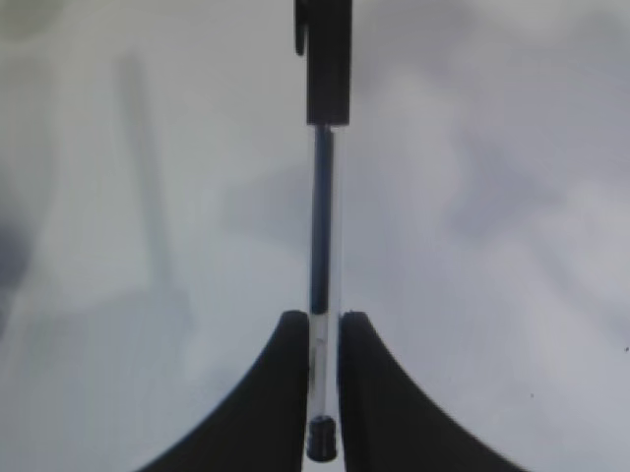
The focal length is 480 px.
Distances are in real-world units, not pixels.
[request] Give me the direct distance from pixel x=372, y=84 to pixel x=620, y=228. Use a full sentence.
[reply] The straight-line distance between pixel x=372, y=84 and pixel x=620, y=228 is 0.153 meters.
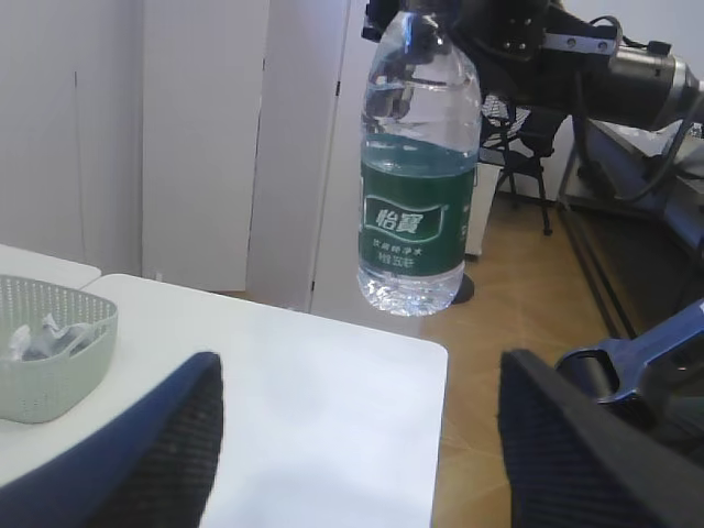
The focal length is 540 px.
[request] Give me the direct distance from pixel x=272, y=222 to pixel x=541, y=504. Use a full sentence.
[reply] The straight-line distance between pixel x=272, y=222 and pixel x=541, y=504 is 2.073 meters.
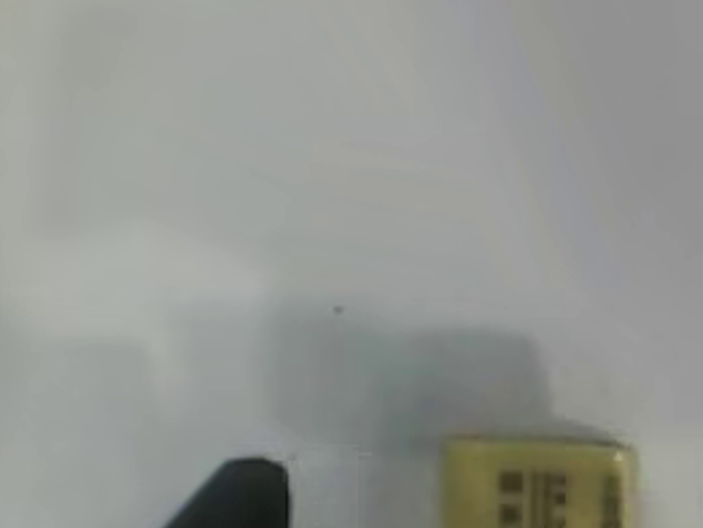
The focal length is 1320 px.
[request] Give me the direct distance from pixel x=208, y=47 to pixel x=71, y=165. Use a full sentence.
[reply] The straight-line distance between pixel x=208, y=47 and pixel x=71, y=165 is 0.022 meters.
